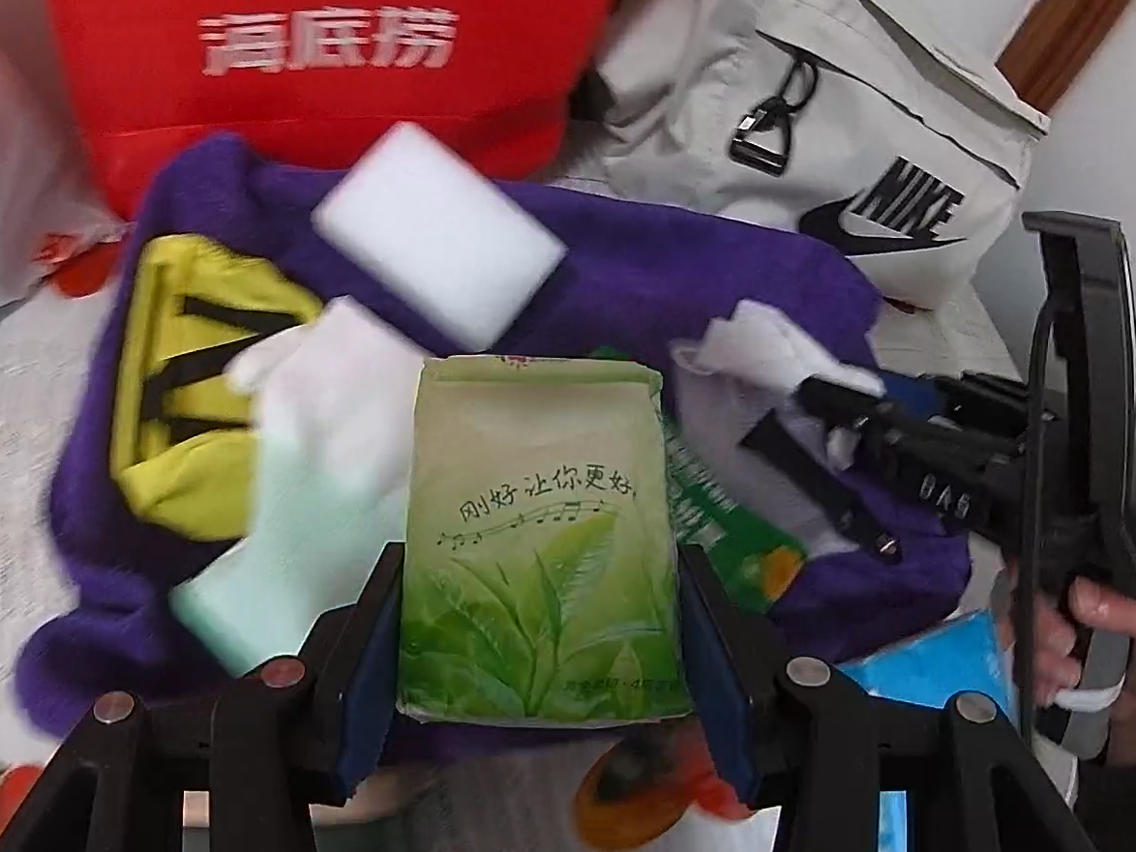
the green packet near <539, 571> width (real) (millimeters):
50
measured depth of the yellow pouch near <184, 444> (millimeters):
151
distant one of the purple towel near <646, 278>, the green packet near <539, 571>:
purple towel
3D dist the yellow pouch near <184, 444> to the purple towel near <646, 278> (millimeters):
213
